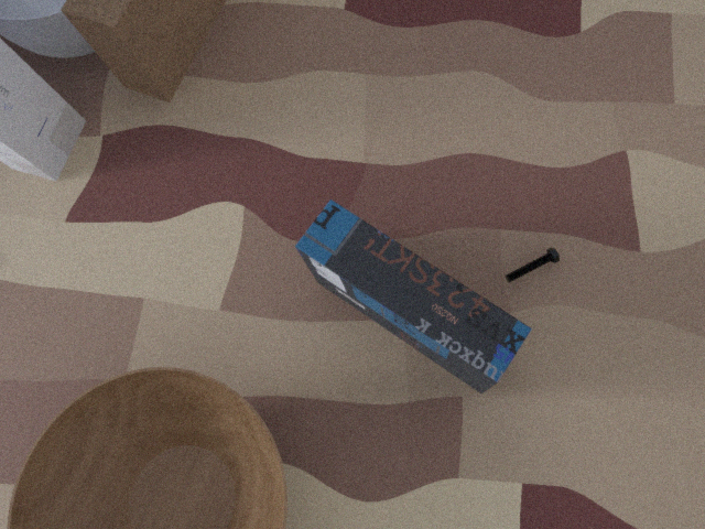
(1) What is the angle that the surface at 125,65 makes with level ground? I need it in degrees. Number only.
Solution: 90
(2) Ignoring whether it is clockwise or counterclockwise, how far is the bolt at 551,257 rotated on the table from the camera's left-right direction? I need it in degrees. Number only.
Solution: 26
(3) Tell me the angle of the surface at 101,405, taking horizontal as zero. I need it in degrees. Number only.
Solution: 57
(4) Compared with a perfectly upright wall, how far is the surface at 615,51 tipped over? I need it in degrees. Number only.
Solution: 90
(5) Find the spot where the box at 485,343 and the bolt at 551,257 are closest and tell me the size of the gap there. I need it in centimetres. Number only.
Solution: 3.2
